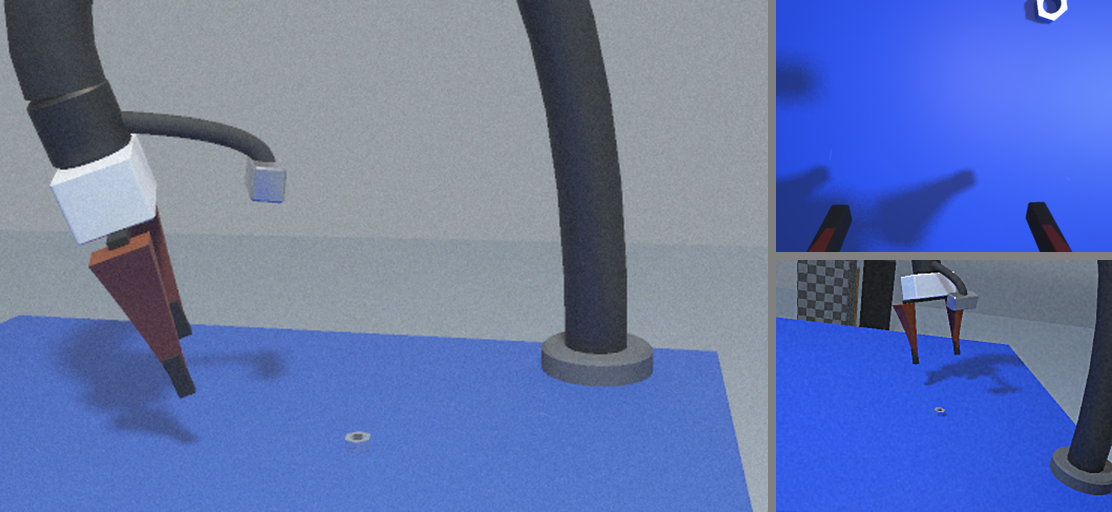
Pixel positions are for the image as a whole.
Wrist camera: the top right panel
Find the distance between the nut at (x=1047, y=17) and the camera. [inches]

Around 6 in

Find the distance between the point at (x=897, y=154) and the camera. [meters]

Around 0.18 m

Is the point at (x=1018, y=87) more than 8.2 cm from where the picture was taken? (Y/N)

Y

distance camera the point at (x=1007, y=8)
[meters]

Around 0.15 m

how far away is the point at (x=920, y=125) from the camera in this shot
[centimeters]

Around 17 cm

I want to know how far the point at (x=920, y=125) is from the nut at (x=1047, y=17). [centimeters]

Around 10 cm

